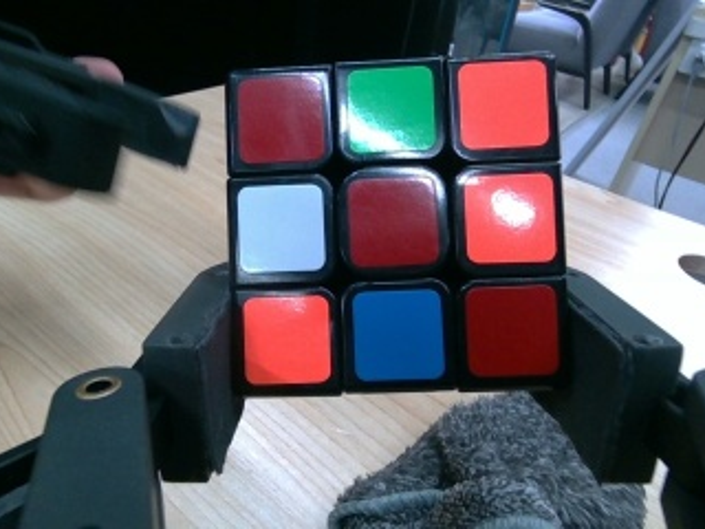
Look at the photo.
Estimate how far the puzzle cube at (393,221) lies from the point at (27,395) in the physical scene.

Approximately 0.222 metres.

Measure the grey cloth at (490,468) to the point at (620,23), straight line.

Approximately 3.588 metres.

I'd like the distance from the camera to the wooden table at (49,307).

Approximately 0.269 metres.

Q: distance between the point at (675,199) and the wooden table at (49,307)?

Approximately 1.654 metres.

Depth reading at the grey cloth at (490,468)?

Approximately 0.176 metres.

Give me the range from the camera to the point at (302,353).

Approximately 0.084 metres.

